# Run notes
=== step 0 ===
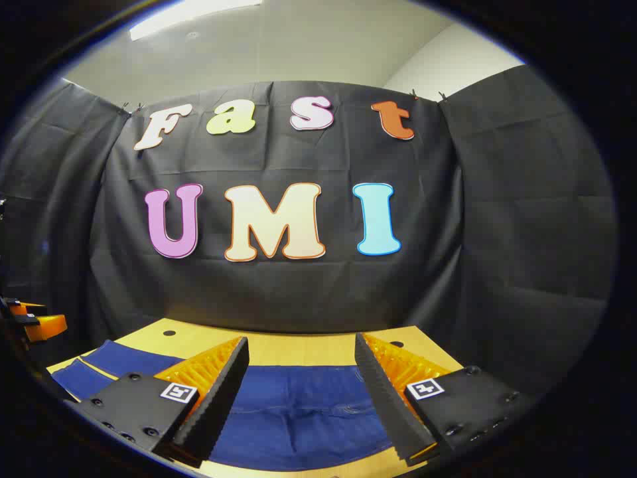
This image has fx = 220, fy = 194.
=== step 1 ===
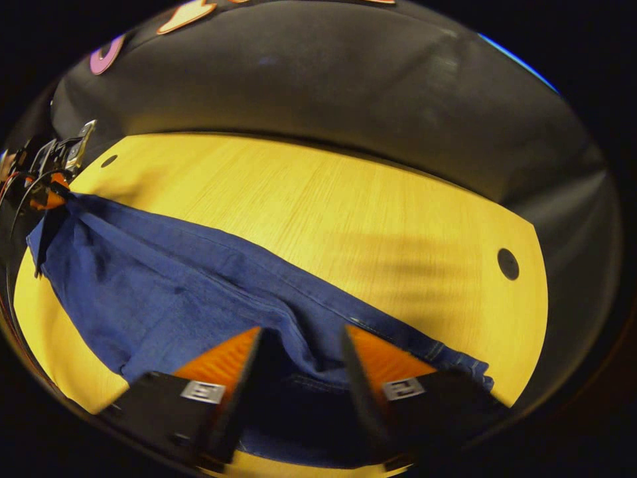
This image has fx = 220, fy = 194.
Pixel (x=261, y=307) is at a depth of 0.153 m.
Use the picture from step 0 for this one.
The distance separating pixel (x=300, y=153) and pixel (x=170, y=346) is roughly 0.877 m.
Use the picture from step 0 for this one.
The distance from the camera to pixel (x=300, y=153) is 0.713 m.
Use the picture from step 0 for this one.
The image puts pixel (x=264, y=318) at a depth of 0.641 m.
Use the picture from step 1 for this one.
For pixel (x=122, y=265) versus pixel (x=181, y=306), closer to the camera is pixel (x=181, y=306).
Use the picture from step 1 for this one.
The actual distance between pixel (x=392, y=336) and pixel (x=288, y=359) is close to 0.082 m.
